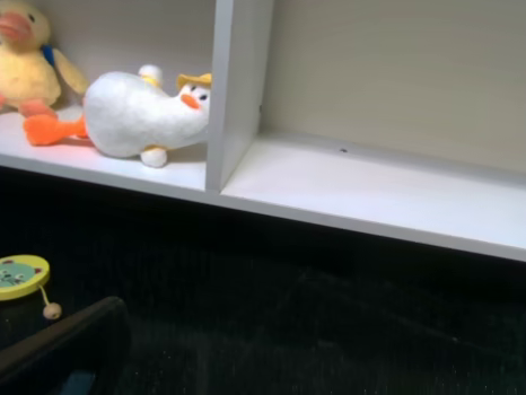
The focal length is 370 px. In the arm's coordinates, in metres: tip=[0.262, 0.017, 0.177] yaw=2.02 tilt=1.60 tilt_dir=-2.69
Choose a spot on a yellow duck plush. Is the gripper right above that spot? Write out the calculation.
Yellow duck plush: at (14, 56)
Going straight down, the gripper lands: below the picture
Error right in the picture ≈ -0.303 m
Error up in the picture ≈ 0.319 m
Picture right, in the arm's axes = (cos(yaw), sin(yaw)) = (cos(2.02), sin(2.02)) = (-0.434, 0.901)
Picture up, in the arm's axes = (-sin(yaw), cos(yaw)) = (-0.901, -0.434)
Move = error right * picture right + error up * picture up = -0.303 * (-0.434, 0.901) + 0.319 * (-0.901, -0.434) = (-0.156, -0.411) m
New position = tip + move = (0.262, 0.017) + (-0.156, -0.411) = (0.106, -0.394) m
Distance to move = sqrt((-0.156)^2 + (-0.411)^2) = 0.440 m
Lined up (within 0.02 m)? 0.440 >= 0.02, so no
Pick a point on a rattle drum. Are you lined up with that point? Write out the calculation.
Rattle drum: at (2, 281)
Going straight down, the gripper lands: below the picture
Error right in the picture ≈ -0.221 m
Error up in the picture ≈ 0.148 m
Picture right, in the arm's axes = (cos(yaw), sin(yaw)) = (cos(2.02), sin(2.02)) = (-0.434, 0.901)
Picture up, in the arm's axes = (-sin(yaw), cos(yaw)) = (-0.901, -0.434)
Move = error right * picture right + error up * picture up = -0.221 * (-0.434, 0.901) + 0.148 * (-0.901, -0.434) = (-0.037, -0.263) m
New position = tip + move = (0.262, 0.017) + (-0.037, -0.263) = (0.225, -0.246) m
Distance to move = sqrt((-0.037)^2 + (-0.263)^2) = 0.266 m
Lined up (within 0.02 m)? 0.266 >= 0.02, so no
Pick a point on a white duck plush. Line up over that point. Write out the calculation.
White duck plush: at (155, 115)
Going straight down, the gripper lands: below the picture
Error right in the picture ≈ -0.128 m
Error up in the picture ≈ 0.234 m
Picture right, in the arm's axes = (cos(yaw), sin(yaw)) = (cos(2.02), sin(2.02)) = (-0.434, 0.901)
Picture up, in the arm's axes = (-sin(yaw), cos(yaw)) = (-0.901, -0.434)
Move = error right * picture right + error up * picture up = -0.128 * (-0.434, 0.901) + 0.234 * (-0.901, -0.434) = (-0.155, -0.217) m
New position = tip + move = (0.262, 0.017) + (-0.155, -0.217) = (0.107, -0.200) m
Distance to move = sqrt((-0.155)^2 + (-0.217)^2) = 0.267 m
Lined up before moving (within 0.02 m)? 0.267 >= 0.02, so no
